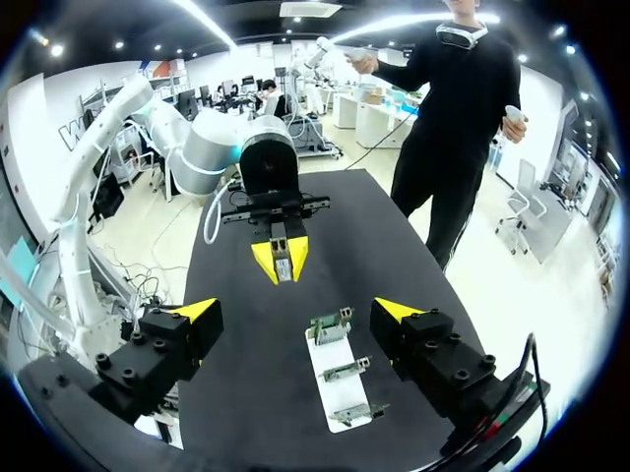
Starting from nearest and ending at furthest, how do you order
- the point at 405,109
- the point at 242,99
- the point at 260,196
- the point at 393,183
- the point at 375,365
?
the point at 260,196
the point at 375,365
the point at 393,183
the point at 242,99
the point at 405,109

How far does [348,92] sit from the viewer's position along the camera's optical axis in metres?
3.423

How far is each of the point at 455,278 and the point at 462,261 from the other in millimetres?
239

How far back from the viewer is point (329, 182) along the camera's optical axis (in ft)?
2.595

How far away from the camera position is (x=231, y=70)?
13.726ft

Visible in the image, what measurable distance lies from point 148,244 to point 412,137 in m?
2.262

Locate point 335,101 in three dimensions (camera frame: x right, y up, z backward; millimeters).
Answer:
(652, 2608, -3633)

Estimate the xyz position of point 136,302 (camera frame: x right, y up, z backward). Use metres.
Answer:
(-1.297, -0.569, -1.156)

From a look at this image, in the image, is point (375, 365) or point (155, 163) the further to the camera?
point (155, 163)

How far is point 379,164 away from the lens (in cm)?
263.1

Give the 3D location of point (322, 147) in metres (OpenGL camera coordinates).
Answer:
(0.257, 1.093, -2.633)

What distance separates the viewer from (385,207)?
26.27 inches

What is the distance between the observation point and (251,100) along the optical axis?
6.544ft

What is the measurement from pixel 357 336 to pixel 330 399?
0.472 feet

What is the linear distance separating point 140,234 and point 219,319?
92.08 inches

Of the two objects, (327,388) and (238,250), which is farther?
(238,250)

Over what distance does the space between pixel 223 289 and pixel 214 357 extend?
0.566 feet

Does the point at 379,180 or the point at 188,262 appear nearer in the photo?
the point at 188,262

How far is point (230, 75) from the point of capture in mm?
4255

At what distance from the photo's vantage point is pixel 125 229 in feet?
5.882

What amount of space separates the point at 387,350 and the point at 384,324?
15 mm

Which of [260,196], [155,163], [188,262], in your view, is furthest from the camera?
[155,163]

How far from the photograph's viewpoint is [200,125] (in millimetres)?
313
